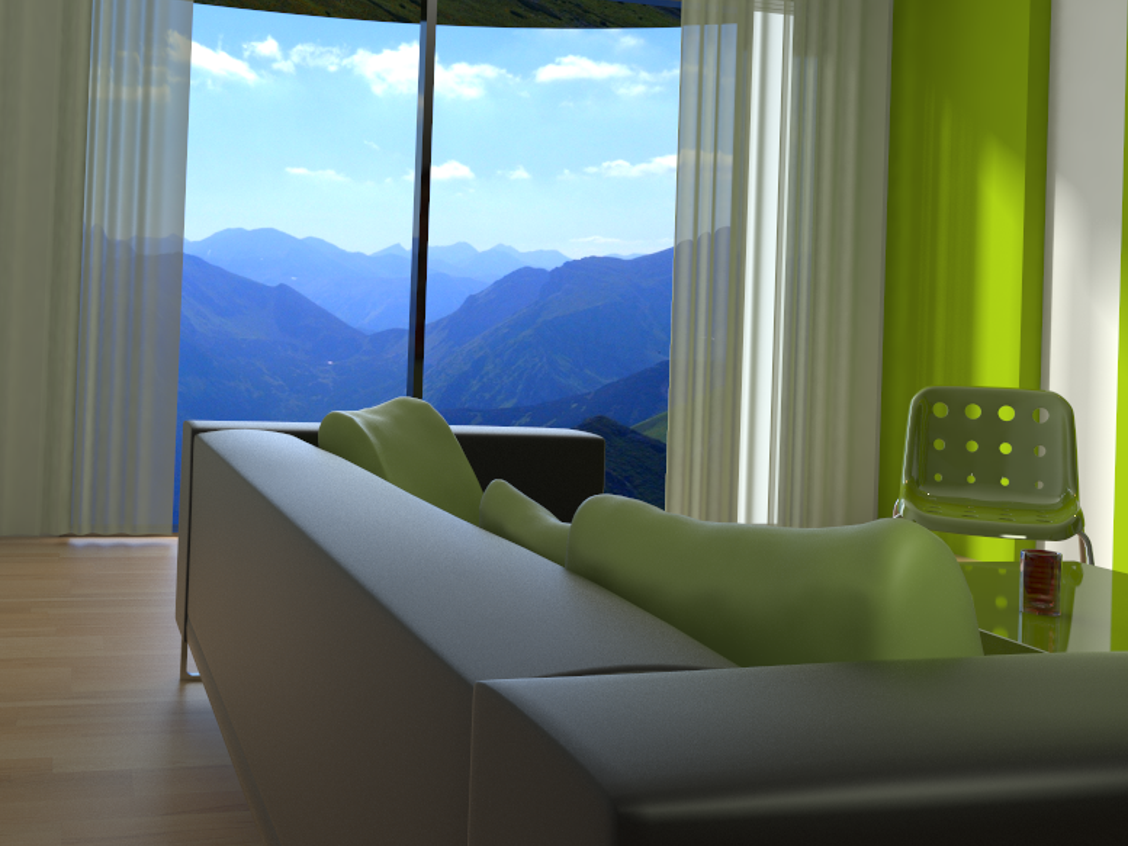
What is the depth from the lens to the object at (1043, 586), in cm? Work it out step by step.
Edge pixels: (1041, 549), (1039, 615)
Actual size across the view ≈ 13.3 cm
Size in the image = √((1041 − 1039)² + (615 − 549)²) = 66 px
Focal length ≈ 1290 px
Depth = focal length × actual size ÷ size in the image = 1290 × 13.3 ÷ 66 = 260.0 cm
